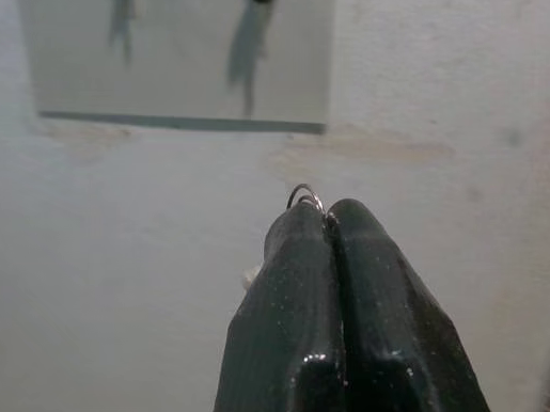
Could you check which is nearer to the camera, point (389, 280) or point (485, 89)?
point (389, 280)
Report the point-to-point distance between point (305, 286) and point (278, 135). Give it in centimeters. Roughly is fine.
roughly 36 cm
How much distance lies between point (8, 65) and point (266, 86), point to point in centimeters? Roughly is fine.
roughly 26 cm
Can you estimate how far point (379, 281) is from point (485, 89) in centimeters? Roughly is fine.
roughly 38 cm
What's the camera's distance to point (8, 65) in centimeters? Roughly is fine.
roughly 43 cm
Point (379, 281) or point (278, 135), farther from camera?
point (278, 135)
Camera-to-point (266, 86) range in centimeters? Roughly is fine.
roughly 40 cm
